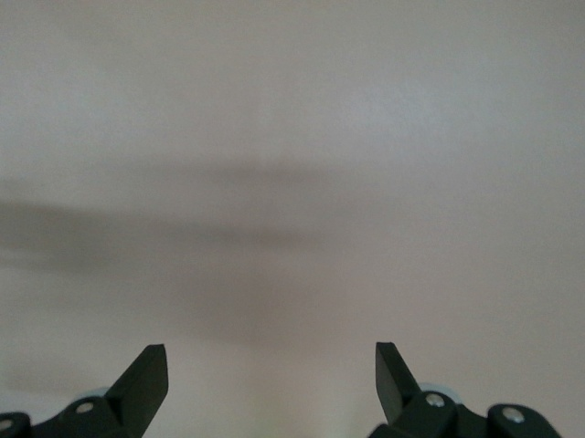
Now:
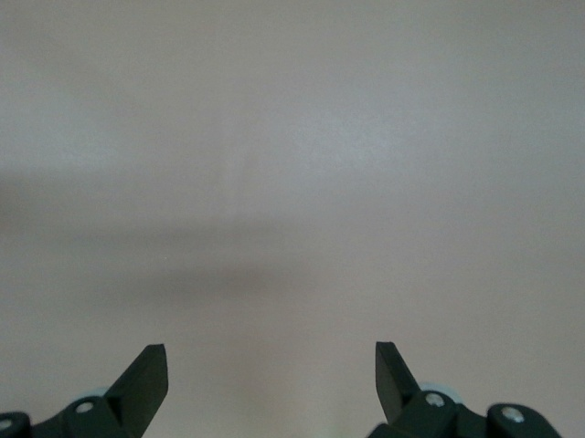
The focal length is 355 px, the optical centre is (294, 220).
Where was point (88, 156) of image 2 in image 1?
[119, 137]
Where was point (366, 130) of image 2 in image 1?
[420, 134]
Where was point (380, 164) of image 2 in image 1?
[432, 174]
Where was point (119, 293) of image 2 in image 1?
[144, 278]
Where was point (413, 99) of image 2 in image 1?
[482, 102]
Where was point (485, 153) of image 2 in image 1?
[561, 172]
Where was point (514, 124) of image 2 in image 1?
out of view
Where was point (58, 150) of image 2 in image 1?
[90, 128]
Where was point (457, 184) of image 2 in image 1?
[520, 205]
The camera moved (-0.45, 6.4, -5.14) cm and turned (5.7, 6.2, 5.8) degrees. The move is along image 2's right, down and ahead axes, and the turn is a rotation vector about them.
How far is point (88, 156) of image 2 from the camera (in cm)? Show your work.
Match in image 1: (119, 137)
Lens distortion: small
With the camera's turn undone = (119, 137) rotated by (-5.7, -6.2, -5.8) degrees = (66, 190)
Shift in y = 190 − 156 = 34 px
Pixels from centre = 190 − 220 = -30 px
Depth = (focal length × move down − pixels from centre × move ahead) / shift = (355 × 6.4 − (-30) × (-5.14)) / 34 = (2272 − 154.2) / 34 = 2117.8 / 34 = 62.3 cm
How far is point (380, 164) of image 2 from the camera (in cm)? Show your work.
Match in image 1: (432, 174)
Lens distortion: small
With the camera's turn undone = (432, 174) rotated by (-5.7, -6.2, -5.8) degrees = (385, 199)
Shift in y = 199 − 164 = 35 px
Pixels from centre = 199 − 220 = -21 px
Depth = (focal length × move down − pixels from centre × move ahead) / shift = (355 × 6.4 − (-21) × (-5.14)) / 35 = (2272 − 107.94) / 35 = 2164.06 / 35 = 61.8 cm
